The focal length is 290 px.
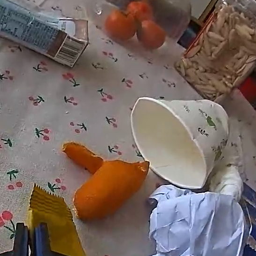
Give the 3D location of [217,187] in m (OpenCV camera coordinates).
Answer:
(0.078, 0.047, 0.235)

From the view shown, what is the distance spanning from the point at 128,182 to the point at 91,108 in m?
0.085

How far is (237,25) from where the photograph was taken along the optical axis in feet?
1.061

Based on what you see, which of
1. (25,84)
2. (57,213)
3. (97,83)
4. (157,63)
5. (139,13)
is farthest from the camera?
(157,63)

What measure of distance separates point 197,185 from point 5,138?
15.0 centimetres

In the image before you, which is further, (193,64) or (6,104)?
(193,64)

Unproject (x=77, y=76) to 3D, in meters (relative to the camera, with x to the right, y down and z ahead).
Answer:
(-0.046, -0.049, 0.272)

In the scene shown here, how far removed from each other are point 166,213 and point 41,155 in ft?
0.317

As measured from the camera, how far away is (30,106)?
219 mm

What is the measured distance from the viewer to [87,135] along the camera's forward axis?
0.764ft

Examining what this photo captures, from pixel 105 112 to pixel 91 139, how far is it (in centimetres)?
3.8

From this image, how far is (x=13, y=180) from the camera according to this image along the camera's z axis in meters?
0.173

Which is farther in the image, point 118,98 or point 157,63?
point 157,63

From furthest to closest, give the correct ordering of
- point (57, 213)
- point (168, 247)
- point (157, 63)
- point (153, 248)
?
point (157, 63), point (153, 248), point (168, 247), point (57, 213)

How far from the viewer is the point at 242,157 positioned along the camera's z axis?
34.8 centimetres

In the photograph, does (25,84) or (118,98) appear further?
(118,98)

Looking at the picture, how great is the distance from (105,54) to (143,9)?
0.260 ft

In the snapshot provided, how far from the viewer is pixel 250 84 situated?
4.209 ft

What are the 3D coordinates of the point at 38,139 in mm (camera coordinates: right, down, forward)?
(-65, 8, 204)

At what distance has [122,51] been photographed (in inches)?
13.62

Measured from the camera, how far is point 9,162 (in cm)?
17.9

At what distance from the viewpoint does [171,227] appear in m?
0.159

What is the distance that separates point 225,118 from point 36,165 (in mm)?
181
